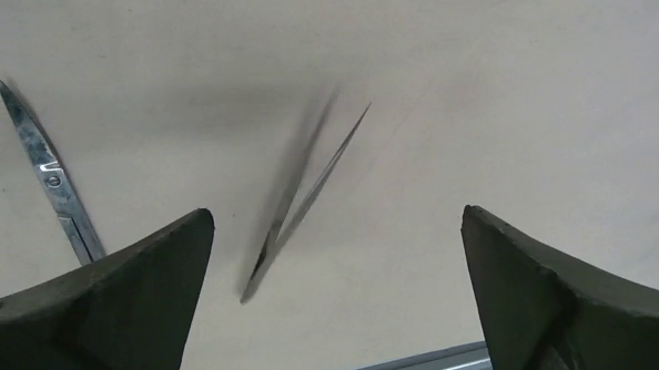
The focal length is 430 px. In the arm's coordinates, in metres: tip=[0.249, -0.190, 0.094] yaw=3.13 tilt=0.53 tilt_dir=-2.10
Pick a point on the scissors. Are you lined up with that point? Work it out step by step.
Scissors: pixel (50, 172)
Going straight down, the gripper lands at: (300, 134)
Error right in the picture ≈ -0.112 m
Error up in the picture ≈ -0.007 m
Picture right, in the arm's axes = (cos(yaw), sin(yaw)) = (cos(3.13), sin(3.13)) = (-1.000, 0.012)
Picture up, in the arm's axes = (-sin(yaw), cos(yaw)) = (-0.012, -1.000)
Move = error right · picture right + error up · picture up = -0.112 · (-1.000, 0.012) + (-0.007) · (-0.012, -1.000) = (0.112, 0.006) m
Goal = tip + move = (0.249, -0.190) + (0.112, 0.006) = (0.361, -0.184) m
Length of the move = √(0.112² + 0.006²) = 0.112 m
Lined up (within 0.02 m)? 0.112 ≥ 0.02, so no
